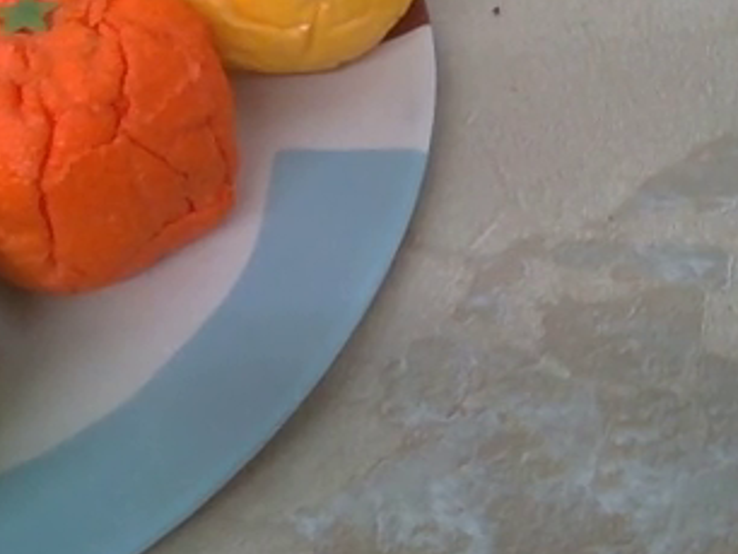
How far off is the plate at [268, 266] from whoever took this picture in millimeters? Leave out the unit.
181
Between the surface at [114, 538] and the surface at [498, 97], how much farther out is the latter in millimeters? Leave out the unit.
50
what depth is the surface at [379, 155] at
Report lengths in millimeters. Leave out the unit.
191
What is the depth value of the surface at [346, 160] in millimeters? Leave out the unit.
192
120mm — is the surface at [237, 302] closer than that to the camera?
nope
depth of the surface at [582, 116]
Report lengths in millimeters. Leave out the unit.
199
